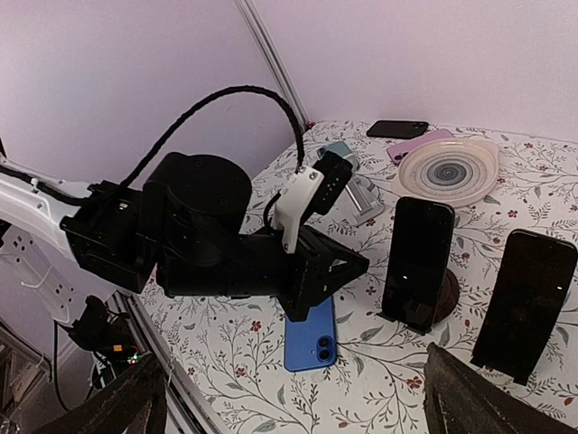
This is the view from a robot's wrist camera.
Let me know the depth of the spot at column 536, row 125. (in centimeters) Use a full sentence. The camera sees the spot at column 536, row 125 at a depth of 45.1 centimeters.
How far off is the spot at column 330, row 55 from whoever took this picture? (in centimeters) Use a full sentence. The spot at column 330, row 55 has a depth from the camera of 70.7 centimeters.
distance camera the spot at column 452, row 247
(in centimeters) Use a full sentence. Relative to the camera, the spot at column 452, row 247 sits at a depth of 39.3 centimeters.
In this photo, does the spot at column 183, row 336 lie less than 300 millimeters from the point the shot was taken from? No
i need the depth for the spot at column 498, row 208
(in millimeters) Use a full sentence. The camera is separated from the spot at column 498, row 208 by 399 millimeters.
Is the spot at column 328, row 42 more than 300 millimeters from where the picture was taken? Yes
